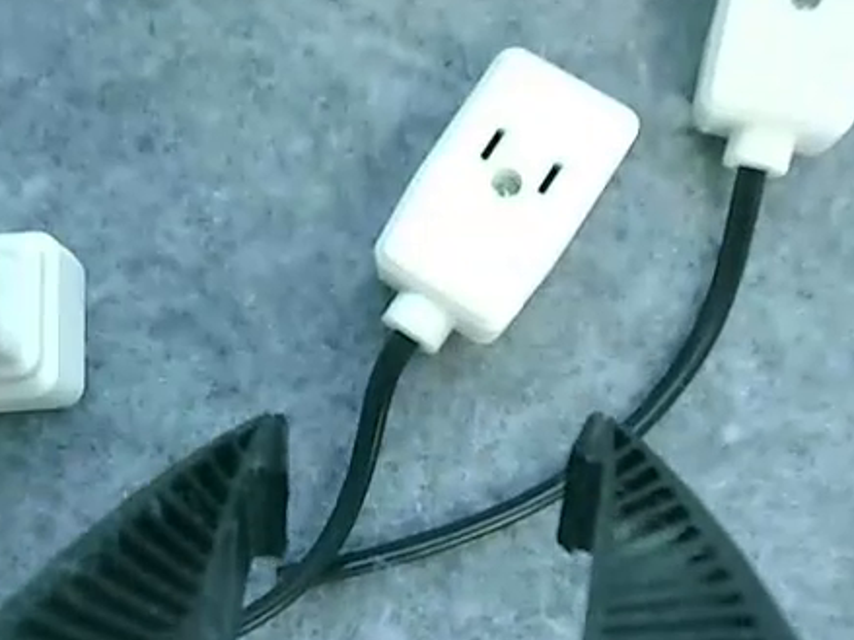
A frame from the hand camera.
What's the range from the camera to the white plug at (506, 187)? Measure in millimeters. roughly 161 mm
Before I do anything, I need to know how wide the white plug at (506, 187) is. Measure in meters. roughly 0.030 m
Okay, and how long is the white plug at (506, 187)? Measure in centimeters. roughly 5.7 cm
